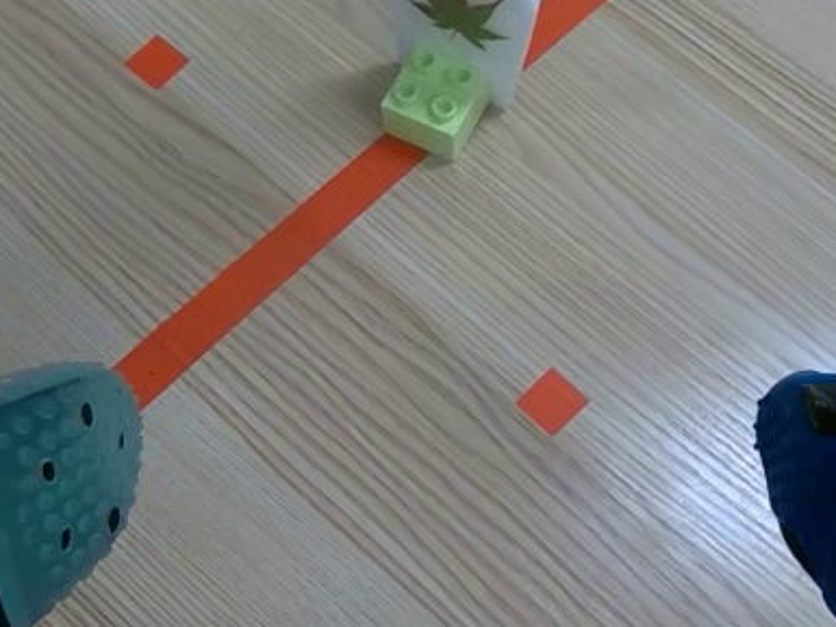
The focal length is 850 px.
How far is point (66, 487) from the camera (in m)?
0.099
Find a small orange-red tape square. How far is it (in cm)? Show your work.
Location: (550, 404)
Edge pixels: (534, 384), (571, 420)
Apparent span = √((571 − 534)² + (420 − 384)²) = 52 px
Actual span ≈ 1.9 cm
Depth = focal length × actual span ÷ apparent span = 850 × 1.9 ÷ 52 = 31.1 cm
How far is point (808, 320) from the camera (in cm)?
33.5
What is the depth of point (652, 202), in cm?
34.7
